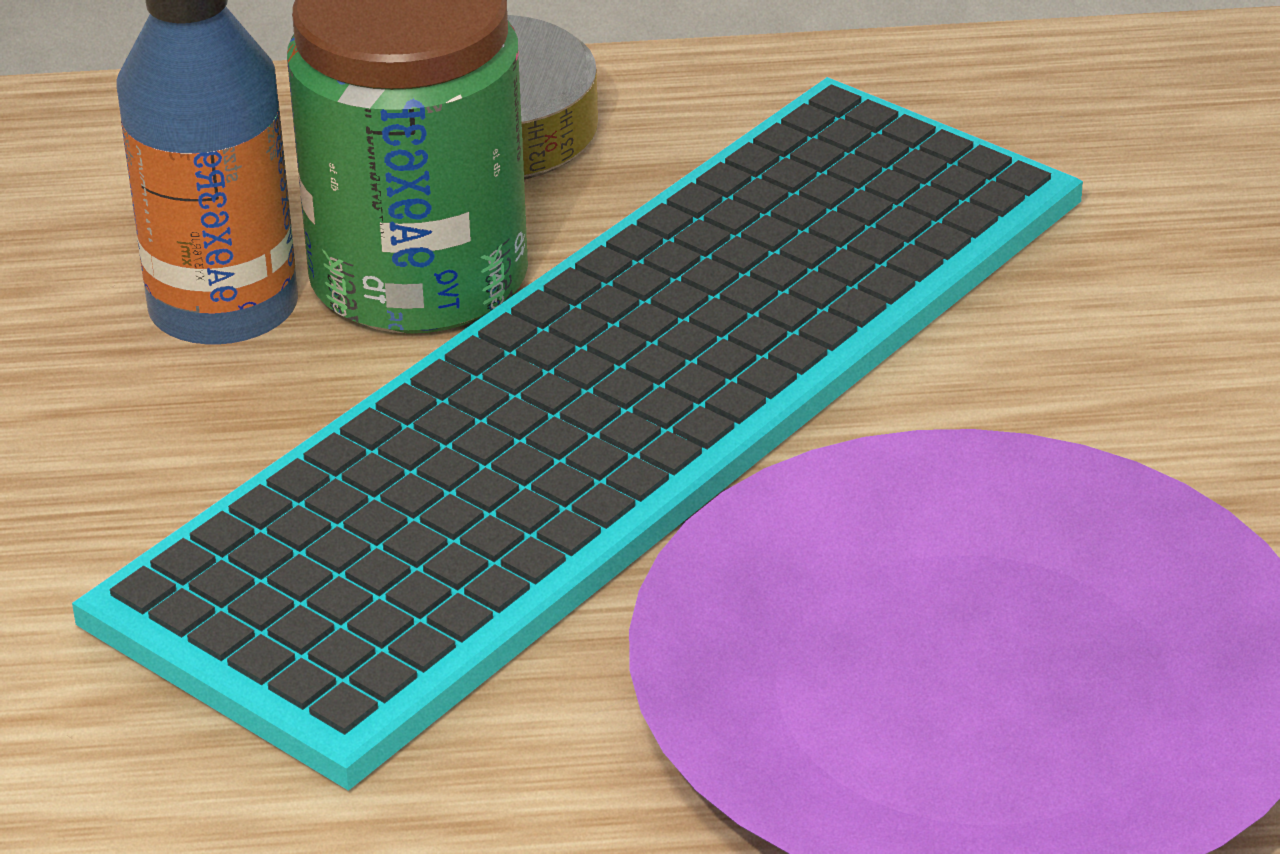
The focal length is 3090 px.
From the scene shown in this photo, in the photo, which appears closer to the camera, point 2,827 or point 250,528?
point 2,827

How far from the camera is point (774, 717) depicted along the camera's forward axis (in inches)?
40.30

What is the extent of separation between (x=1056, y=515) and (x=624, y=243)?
0.224 meters

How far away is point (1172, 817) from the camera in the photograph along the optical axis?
97.3 cm

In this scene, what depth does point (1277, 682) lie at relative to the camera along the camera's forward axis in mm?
1017

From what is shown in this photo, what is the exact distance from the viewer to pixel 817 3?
2735 millimetres

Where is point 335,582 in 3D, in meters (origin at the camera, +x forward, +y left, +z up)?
(1.062, 0.105, -0.053)

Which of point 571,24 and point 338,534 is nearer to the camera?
point 338,534

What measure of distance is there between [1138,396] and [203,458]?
351 mm

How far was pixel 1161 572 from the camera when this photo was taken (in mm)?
1070

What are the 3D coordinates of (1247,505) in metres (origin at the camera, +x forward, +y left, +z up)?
(1.114, -0.219, -0.028)

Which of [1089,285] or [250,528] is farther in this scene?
[1089,285]

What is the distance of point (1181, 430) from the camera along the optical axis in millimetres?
1149

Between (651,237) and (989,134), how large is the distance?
6.87 inches

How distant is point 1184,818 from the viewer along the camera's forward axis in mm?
970

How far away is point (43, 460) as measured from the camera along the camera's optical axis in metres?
1.145

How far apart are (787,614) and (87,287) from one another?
341mm
